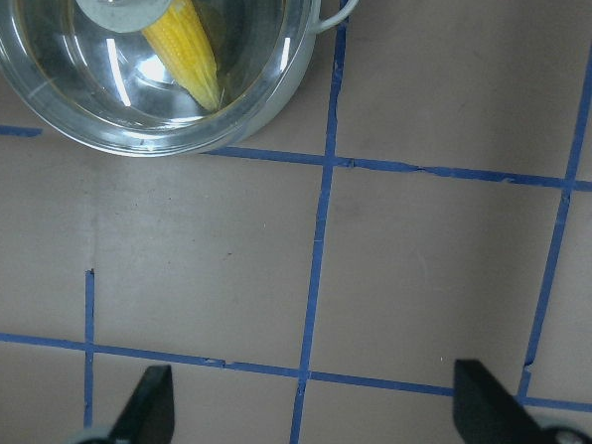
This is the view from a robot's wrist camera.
[request] vertical gripper-frame offset to the corn?
[reply] Nudge it 164 mm up.
[request] Give me the side offset to the lid at (136, 76), measured from the fingertips.
[reply] 139 mm to the left, approximately.
[request] The corn left of the gripper? (Y/N)
[reply] Y
[request] Is the lid at (136, 76) higher or lower than the gripper's aim point in the wrist camera, and by what distance?
[reply] 145 mm up in the wrist view.
[request] How far ahead along the tool axis is the corn from the TCP?
[reply] 216 mm ahead.
